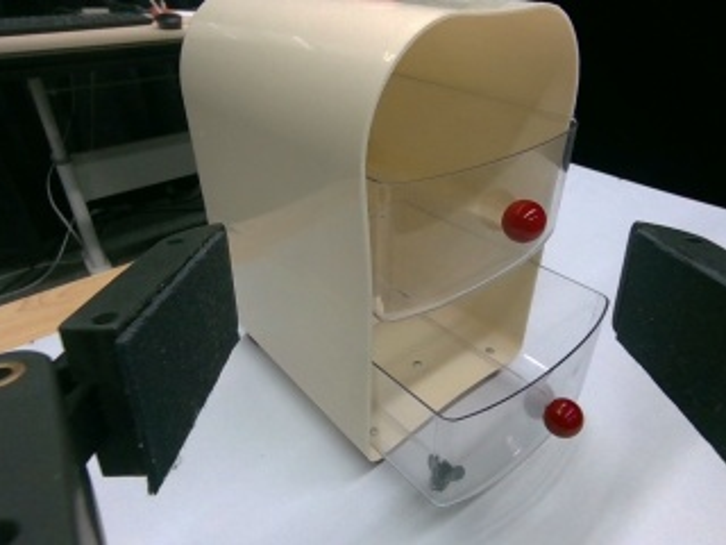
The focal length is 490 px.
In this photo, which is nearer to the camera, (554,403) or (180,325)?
(180,325)

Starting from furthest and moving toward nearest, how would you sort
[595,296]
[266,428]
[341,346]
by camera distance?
[266,428] > [595,296] > [341,346]

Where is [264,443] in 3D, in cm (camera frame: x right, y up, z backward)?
(-5.4, -9.4, -27.3)

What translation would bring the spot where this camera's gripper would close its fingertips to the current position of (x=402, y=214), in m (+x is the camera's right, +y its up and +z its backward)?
(-0.002, 0.022, -0.059)

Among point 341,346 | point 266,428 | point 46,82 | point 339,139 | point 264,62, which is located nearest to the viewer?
point 339,139

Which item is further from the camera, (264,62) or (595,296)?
(595,296)

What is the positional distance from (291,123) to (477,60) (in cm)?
11.4

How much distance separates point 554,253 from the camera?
1.454 ft

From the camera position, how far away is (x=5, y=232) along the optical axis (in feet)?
5.05

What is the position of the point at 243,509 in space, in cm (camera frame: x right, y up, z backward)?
(-5.8, -11.5, -24.2)

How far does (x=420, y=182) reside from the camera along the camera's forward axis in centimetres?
16.5

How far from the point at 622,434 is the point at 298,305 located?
0.641 ft

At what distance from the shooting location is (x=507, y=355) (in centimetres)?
30.0

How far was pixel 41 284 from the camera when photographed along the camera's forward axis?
1.60 metres

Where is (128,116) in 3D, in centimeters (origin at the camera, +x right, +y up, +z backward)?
(-81.8, 54.3, -176.1)

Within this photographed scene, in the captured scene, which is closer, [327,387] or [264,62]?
[264,62]

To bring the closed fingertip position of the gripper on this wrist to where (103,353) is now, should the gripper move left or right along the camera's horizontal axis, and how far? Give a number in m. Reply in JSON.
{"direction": "left", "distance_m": 0.053}

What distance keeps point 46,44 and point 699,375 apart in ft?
4.23

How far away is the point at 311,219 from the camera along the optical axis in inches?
7.81

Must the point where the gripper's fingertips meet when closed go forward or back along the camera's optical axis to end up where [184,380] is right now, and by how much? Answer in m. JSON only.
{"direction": "back", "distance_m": 0.023}

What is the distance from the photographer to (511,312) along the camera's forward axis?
0.29m

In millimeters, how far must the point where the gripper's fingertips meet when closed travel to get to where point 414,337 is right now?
209

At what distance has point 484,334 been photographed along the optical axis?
310mm

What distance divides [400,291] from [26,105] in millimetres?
1772

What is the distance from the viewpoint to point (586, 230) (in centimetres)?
47.6

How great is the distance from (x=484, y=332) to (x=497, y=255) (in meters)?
0.12

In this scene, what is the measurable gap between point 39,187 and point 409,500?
66.40 inches
